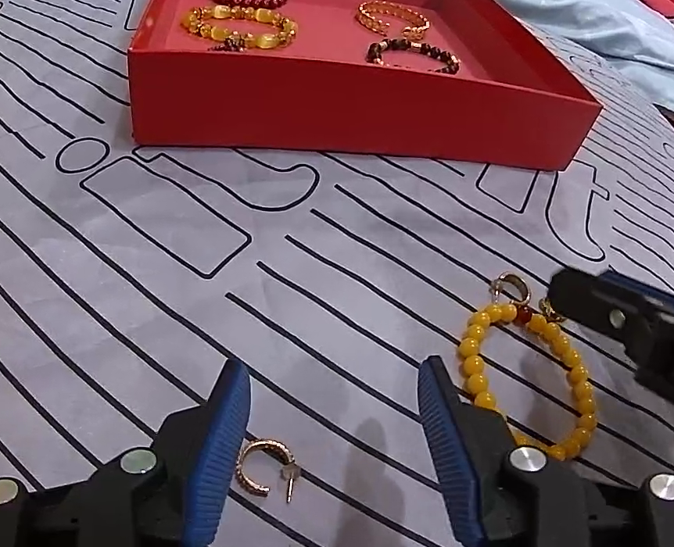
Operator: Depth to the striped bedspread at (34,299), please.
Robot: 0.146 m
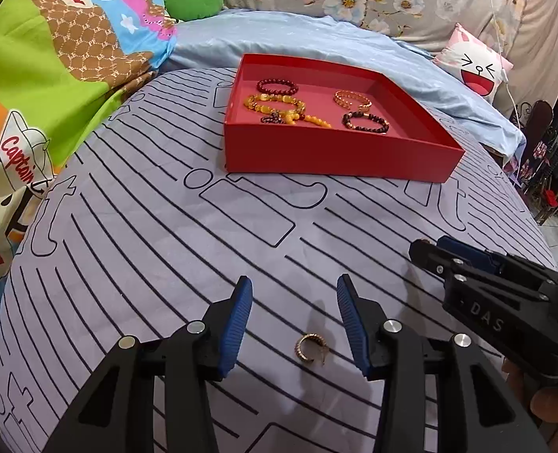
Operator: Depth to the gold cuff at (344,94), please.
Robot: 0.341 m
